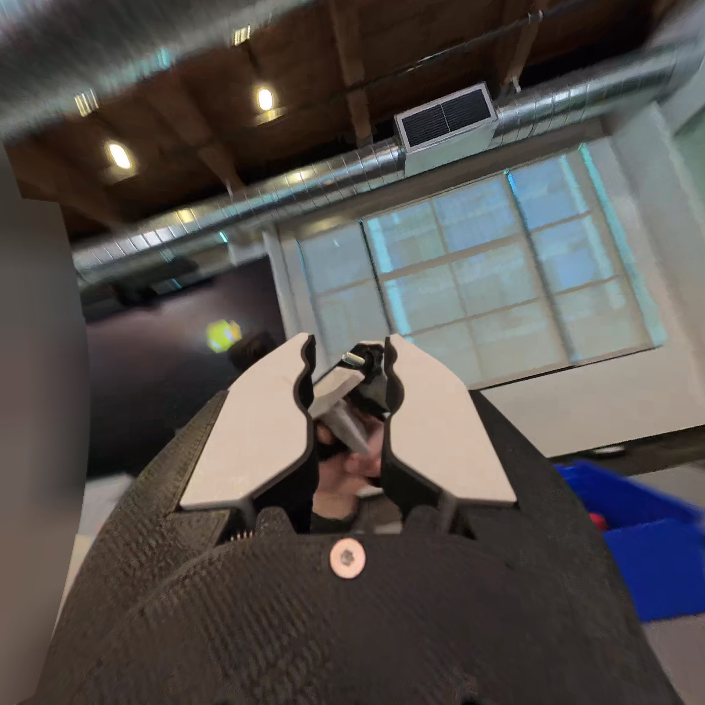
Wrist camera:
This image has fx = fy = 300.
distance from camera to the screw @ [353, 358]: 0.2 m
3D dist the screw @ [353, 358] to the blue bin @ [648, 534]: 0.4 m
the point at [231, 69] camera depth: 2.1 m
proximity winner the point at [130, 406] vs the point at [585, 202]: the point at [130, 406]
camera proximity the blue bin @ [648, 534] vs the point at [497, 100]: the blue bin @ [648, 534]
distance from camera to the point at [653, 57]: 2.1 m
